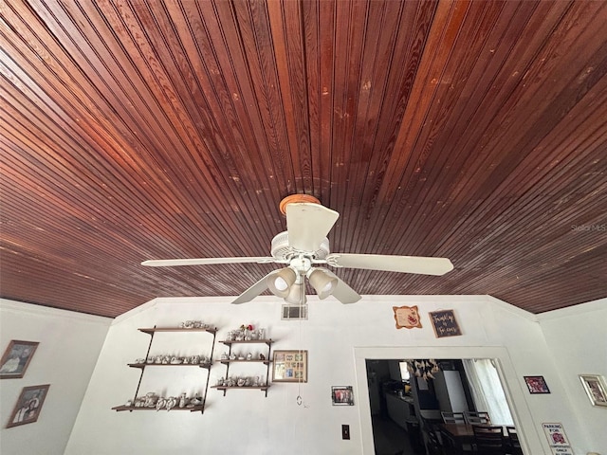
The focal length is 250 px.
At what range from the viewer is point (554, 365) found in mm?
2900

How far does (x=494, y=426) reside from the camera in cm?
415

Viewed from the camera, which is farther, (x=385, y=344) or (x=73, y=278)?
(x=385, y=344)

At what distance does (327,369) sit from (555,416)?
2.41 m

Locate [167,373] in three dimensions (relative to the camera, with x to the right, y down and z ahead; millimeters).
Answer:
(-1657, 1784, 3100)

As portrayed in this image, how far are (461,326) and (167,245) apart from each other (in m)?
3.39

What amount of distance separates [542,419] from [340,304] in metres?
2.36

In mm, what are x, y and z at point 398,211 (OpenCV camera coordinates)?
(578, -95, 1544)

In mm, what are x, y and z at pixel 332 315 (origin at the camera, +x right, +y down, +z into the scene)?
(374, 1134, 3291)

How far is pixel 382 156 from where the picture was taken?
1134mm

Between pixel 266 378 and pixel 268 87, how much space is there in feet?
10.2

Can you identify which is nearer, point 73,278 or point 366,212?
point 366,212

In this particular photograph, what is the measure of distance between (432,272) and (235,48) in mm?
1251

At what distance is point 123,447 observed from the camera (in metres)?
2.83

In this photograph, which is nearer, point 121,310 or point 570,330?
point 570,330

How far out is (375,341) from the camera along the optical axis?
10.2ft

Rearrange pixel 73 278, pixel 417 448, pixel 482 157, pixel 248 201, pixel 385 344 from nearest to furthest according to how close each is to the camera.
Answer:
1. pixel 482 157
2. pixel 248 201
3. pixel 73 278
4. pixel 385 344
5. pixel 417 448

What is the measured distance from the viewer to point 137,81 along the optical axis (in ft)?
2.78

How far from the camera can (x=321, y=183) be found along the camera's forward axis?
4.25ft

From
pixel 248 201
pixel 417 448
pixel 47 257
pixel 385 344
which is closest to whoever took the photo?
pixel 248 201

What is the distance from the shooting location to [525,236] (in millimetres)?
1738

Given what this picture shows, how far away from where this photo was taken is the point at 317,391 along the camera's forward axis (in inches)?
114

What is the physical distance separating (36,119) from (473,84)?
62.6 inches
